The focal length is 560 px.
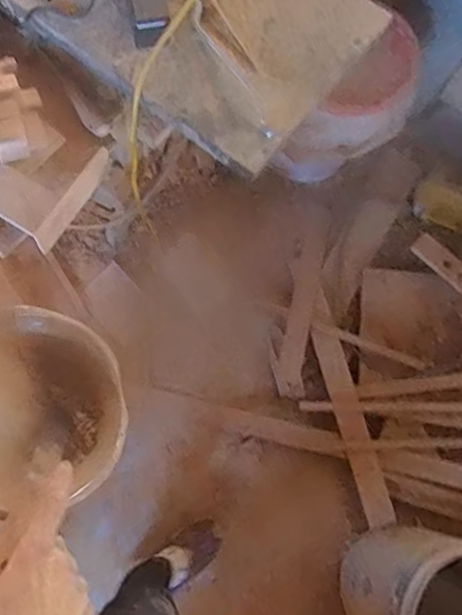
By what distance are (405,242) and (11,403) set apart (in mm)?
1153

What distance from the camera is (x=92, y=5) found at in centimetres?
75.9

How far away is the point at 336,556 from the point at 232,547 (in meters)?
0.24

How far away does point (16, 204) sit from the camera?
0.73m

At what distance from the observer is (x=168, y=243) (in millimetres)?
1391

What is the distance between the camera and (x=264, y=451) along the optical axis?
4.431ft

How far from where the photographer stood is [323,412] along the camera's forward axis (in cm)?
136.5

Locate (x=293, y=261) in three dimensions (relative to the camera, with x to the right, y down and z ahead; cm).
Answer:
(13.9, -12.1, 140.2)

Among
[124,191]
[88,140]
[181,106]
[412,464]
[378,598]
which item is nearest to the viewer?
[181,106]

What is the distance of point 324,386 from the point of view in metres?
1.37

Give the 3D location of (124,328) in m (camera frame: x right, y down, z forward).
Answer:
(-0.263, 0.045, 1.352)

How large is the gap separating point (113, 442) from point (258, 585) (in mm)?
1008

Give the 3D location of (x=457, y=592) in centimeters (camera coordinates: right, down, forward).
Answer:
(40.7, 52.2, 124.6)

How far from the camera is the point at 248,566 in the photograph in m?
1.42

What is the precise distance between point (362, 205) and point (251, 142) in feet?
2.66

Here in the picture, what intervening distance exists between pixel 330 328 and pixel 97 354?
917 mm

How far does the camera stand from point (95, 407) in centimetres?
55.3

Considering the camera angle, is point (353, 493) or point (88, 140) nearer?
point (88, 140)

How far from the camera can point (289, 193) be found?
1.45 m

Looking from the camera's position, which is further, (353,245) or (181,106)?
(353,245)

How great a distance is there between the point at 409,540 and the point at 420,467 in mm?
176

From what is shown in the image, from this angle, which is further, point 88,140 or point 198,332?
point 198,332

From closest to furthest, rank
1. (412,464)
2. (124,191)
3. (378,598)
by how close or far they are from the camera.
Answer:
(124,191) < (378,598) < (412,464)
